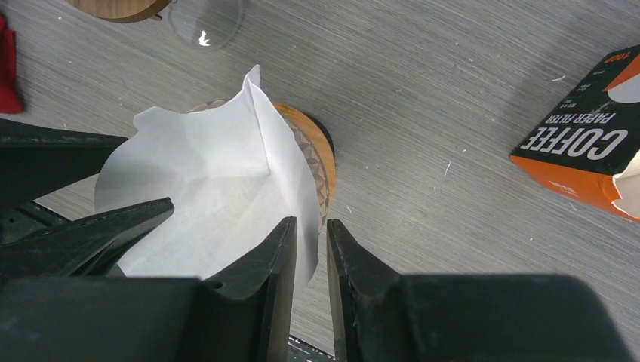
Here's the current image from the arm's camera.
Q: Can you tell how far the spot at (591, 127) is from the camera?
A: 258mm
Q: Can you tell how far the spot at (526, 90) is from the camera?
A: 327mm
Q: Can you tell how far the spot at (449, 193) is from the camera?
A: 354mm
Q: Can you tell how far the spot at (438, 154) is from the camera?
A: 347mm
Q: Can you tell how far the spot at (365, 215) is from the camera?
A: 367mm
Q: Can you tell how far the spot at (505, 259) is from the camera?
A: 362mm
